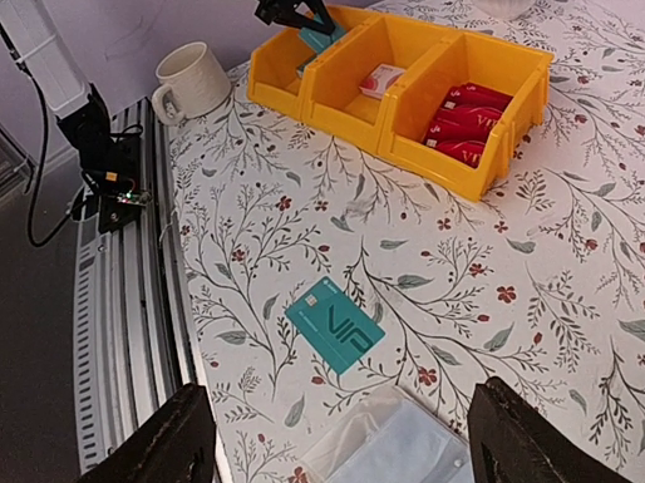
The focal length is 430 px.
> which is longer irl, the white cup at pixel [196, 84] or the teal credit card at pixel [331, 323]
the white cup
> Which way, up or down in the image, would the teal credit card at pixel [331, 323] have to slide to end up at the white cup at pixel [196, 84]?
up
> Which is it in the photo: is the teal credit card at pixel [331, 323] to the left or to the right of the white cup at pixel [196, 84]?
right
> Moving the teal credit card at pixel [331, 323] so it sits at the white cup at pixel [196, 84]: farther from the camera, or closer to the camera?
farther
